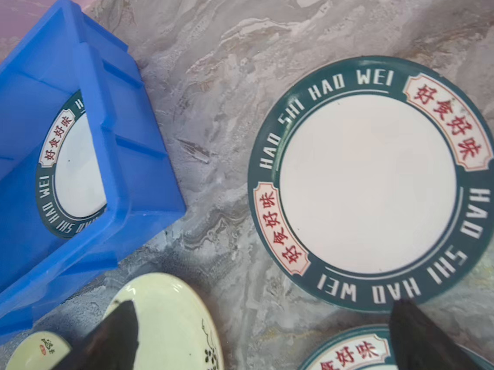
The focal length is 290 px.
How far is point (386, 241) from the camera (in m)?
0.22
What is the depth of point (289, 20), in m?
0.30
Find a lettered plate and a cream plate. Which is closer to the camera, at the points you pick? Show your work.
Lettered plate: pixel (377, 179), depth ≈ 23.2 cm
Cream plate: pixel (180, 352), depth ≈ 27.1 cm
Compare the depths: 23.2 < 27.1
Answer: lettered plate
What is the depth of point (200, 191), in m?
0.30
